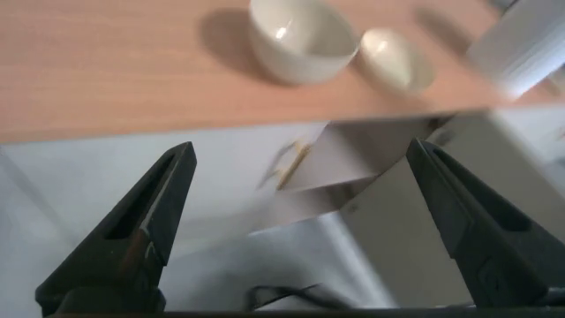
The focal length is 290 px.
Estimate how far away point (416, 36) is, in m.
0.63
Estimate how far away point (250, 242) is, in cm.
105.0
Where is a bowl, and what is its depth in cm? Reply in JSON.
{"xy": [305, 41], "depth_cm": 41.5}
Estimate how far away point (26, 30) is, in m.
0.28
